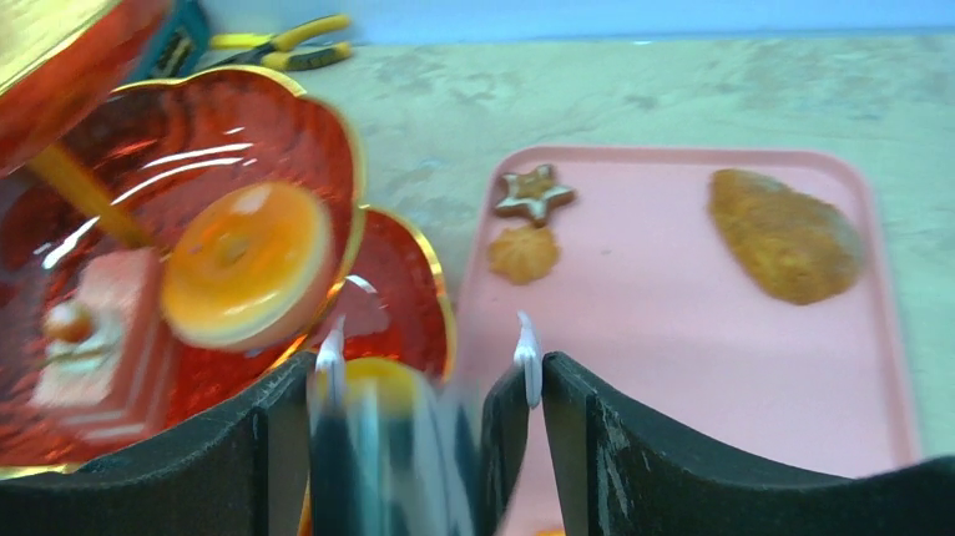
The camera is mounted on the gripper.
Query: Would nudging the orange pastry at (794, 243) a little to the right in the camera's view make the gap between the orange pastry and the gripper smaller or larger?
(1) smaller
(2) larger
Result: (2)
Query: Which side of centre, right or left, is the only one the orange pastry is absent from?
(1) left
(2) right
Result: (1)
